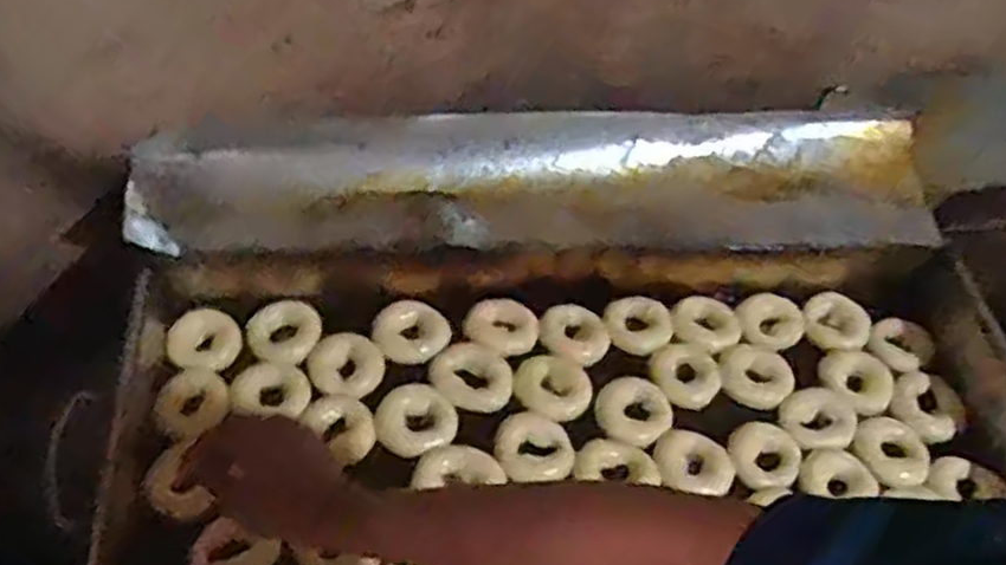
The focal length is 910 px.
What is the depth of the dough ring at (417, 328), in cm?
95.6
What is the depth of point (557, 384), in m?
0.92
